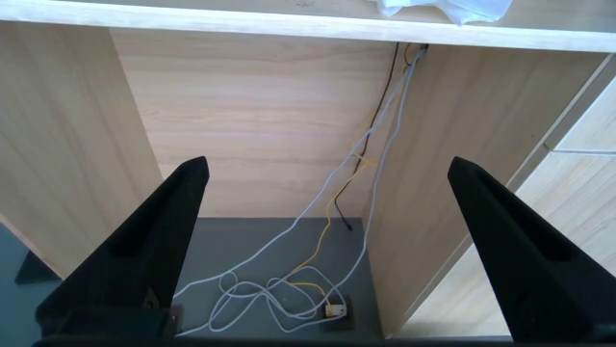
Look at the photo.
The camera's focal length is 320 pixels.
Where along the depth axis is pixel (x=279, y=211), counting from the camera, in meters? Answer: Approximately 1.260 meters.
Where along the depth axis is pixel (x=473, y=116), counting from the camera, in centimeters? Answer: Approximately 58.4 centimeters.
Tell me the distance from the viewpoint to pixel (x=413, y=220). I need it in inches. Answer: Approximately 32.4 inches.
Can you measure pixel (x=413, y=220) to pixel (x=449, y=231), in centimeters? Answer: Approximately 16.5 centimeters.
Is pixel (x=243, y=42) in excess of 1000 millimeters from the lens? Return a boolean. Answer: False
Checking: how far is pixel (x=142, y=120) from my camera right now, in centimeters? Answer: Approximately 92.1 centimeters.
